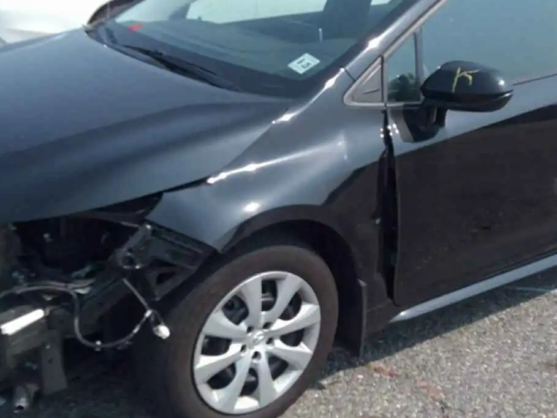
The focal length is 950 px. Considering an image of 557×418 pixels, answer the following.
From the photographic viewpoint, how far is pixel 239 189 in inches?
119

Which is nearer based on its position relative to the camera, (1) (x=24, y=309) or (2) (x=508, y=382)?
(1) (x=24, y=309)

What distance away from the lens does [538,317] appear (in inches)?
169

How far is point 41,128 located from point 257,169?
745mm

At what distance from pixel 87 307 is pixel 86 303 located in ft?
0.05

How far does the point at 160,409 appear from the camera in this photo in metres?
3.11

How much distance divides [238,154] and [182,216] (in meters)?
0.31

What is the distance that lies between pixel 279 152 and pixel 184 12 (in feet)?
4.48

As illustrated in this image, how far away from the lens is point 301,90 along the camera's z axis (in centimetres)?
338

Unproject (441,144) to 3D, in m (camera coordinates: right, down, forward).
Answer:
(0.61, -0.24, 3.54)

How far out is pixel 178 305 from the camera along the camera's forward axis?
2.96 m

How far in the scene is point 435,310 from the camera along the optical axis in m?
3.90

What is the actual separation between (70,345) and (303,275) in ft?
2.60

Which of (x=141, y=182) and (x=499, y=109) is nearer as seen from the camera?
(x=141, y=182)

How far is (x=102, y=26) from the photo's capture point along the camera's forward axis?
4390 mm

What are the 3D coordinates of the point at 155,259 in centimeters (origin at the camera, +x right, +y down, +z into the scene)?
(-37, 15, 288)

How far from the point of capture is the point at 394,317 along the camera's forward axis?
360cm

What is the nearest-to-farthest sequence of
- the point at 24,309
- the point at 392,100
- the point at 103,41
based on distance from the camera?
the point at 24,309 < the point at 392,100 < the point at 103,41

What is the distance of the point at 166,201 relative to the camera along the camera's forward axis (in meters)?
2.95

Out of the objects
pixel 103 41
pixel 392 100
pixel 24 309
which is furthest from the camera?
pixel 103 41

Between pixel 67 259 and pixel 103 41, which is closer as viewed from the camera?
pixel 67 259

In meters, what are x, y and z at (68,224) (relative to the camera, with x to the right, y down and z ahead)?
(-0.67, 0.05, 3.07)

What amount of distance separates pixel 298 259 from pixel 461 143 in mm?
850
